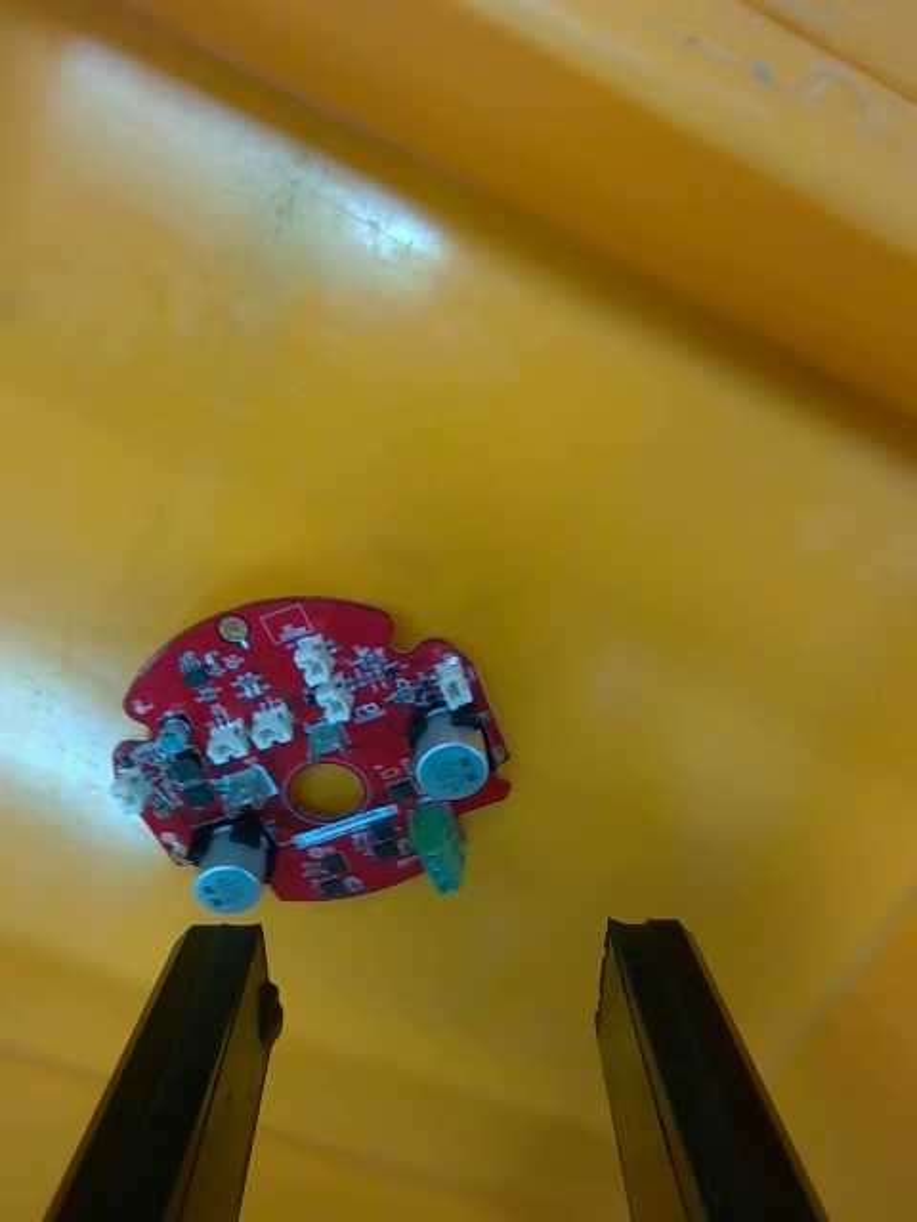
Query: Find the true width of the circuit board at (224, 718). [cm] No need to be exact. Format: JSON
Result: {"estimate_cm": 10}
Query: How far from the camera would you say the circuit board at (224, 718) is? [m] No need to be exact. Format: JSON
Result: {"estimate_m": 0.18}
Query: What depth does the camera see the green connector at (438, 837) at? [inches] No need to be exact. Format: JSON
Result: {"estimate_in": 7}
